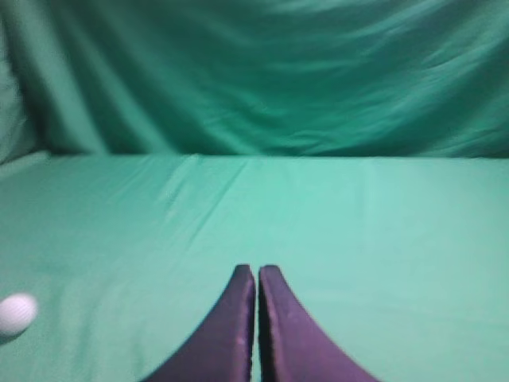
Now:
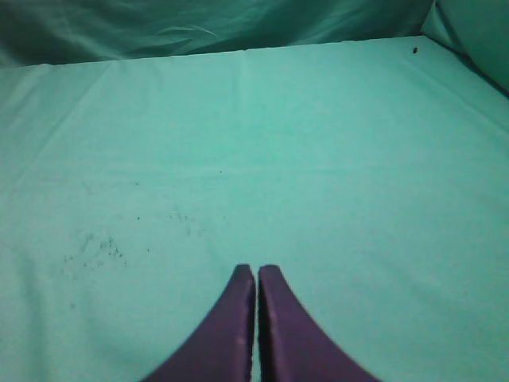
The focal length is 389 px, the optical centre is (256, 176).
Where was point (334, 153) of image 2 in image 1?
[470, 298]
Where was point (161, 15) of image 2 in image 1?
[297, 121]
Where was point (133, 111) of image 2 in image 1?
[268, 214]
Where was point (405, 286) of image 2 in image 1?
out of view
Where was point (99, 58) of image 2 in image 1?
[238, 151]
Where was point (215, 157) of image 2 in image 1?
[344, 281]
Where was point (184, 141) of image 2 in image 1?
[315, 256]
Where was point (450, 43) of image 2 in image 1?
out of view
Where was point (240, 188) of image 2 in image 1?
[370, 322]
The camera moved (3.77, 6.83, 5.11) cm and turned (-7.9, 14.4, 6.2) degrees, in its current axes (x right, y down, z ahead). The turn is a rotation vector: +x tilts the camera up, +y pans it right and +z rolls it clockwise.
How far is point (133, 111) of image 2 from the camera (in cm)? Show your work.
Same point in image 1: (268, 214)
Lens distortion: small
Corrected for the turn = (268, 214) rotated by (7.9, -14.4, -6.2) degrees = (170, 164)
Disparity in y = 164 − 111 = 53 px
Pixels from centre = 164 − 176 = -12 px
Depth = (focal length × move down − pixels from centre × move ahead) ÷ disparity = (389 × 6.83 − (-12) × 5.11) ÷ 53 = (2656.87 − (-61.32)) ÷ 53 = 2718.19 ÷ 53 = 51.3 cm
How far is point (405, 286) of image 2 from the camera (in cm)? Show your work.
Same point in image 1: out of view, so can't triangulate
Depth ≈ 26.8 cm
